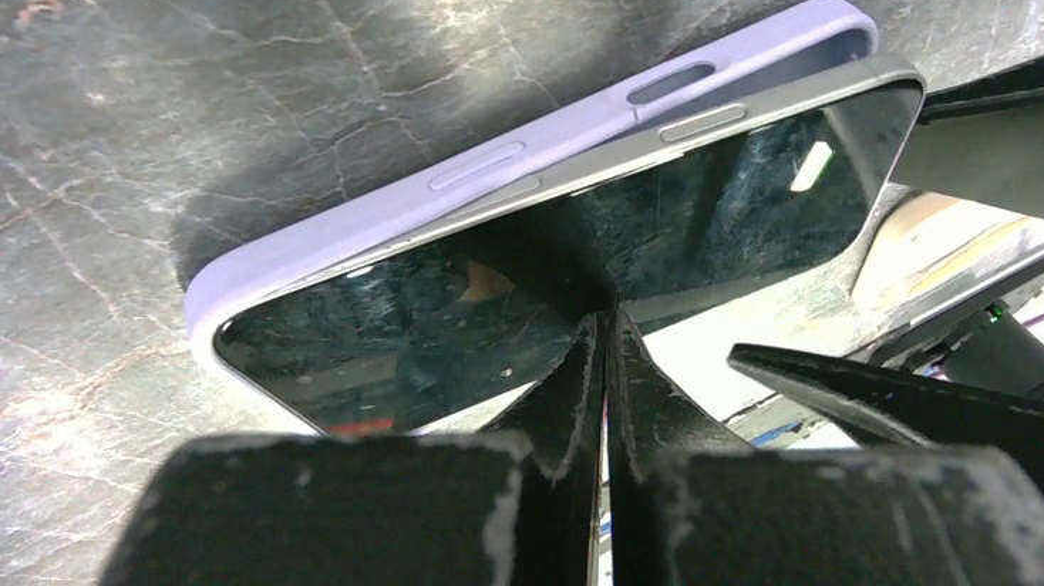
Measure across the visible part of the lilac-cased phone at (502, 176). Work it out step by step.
Physical span ≈ 13.8 cm
Edge pixels: (190, 336), (845, 2)
Span in pixels = √((845 − 190)² + (336 − 2)²) = 735 px
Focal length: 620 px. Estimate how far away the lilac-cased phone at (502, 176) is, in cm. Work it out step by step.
Distance from the camera = focal length × physical span / span in pixels = 620 × 13.8 / 735 = 11.6 cm
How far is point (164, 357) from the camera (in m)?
0.114
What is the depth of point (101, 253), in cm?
9.5
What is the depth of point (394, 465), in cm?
3.3
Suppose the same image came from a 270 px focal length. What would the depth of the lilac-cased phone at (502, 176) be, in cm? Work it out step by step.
Distance from the camera = focal length × physical span / span in pixels = 270 × 13.8 / 735 = 5.1 cm
